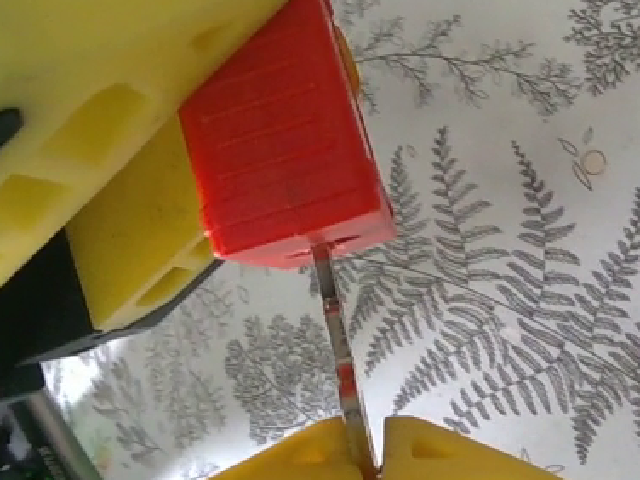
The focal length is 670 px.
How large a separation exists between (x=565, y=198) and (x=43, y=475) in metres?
0.323

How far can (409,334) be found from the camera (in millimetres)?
232

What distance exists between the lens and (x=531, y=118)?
20.6 cm

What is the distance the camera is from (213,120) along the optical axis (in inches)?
2.94

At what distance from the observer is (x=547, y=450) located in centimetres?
19.4

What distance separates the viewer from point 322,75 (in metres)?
0.073

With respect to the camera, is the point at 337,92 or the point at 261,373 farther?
the point at 261,373

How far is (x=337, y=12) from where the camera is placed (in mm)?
271

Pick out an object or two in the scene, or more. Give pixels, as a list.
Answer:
- thin silver metal key [339, 353]

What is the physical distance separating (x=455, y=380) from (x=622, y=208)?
77 millimetres

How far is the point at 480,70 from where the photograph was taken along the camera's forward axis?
0.221m

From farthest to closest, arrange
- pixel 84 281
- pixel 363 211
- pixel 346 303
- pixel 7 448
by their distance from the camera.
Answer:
pixel 7 448, pixel 346 303, pixel 84 281, pixel 363 211

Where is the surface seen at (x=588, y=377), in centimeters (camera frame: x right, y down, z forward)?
(7.7, 3.9, 18.7)

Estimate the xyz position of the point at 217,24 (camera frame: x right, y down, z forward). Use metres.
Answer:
(-0.011, -0.022, 0.068)

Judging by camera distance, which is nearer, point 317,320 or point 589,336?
point 589,336

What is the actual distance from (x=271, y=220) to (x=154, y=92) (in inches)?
0.72

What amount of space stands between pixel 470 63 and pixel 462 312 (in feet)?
0.278

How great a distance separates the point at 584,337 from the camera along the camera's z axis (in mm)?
189
